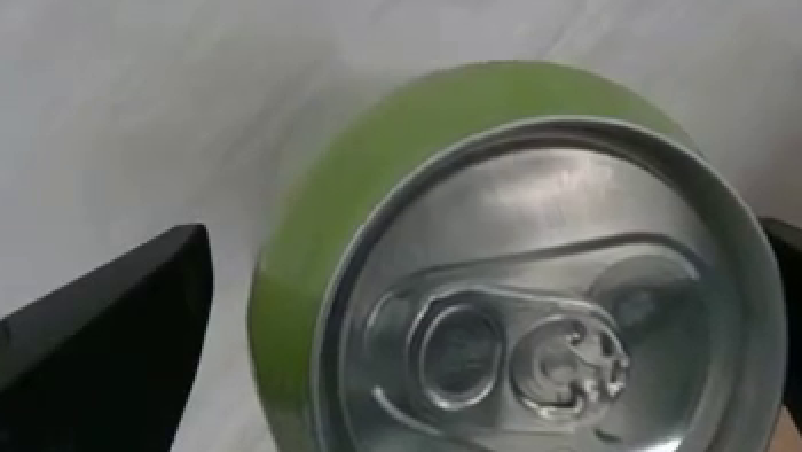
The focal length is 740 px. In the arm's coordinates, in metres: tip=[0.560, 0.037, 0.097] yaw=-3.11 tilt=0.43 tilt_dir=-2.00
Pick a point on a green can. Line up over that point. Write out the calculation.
Green can: pixel (519, 338)
Spot straight below the gripper: (474, 271)
Gap right in the image ≈ -0.003 m
Gap up in the image ≈ -0.004 m
Image right, in the arm's axes = (cos(yaw), sin(yaw)) = (cos(-3.11), sin(-3.11)) = (-1.000, -0.032)
Image up, in the arm's axes = (-sin(yaw), cos(yaw)) = (0.032, -1.000)
Move = gap right * image right + gap up * image up = -0.003 * (-1.000, -0.032) + (-0.004) * (0.032, -1.000) = (0.003, 0.004) m
Goal = tip + move = (0.560, 0.037) + (0.003, 0.004) = (0.563, 0.041) m
Length of the move = sqrt(0.003^2 + 0.004^2) = 0.005 m
Lined up before the move (within 0.02 m)? 0.005 < 0.02, so yes
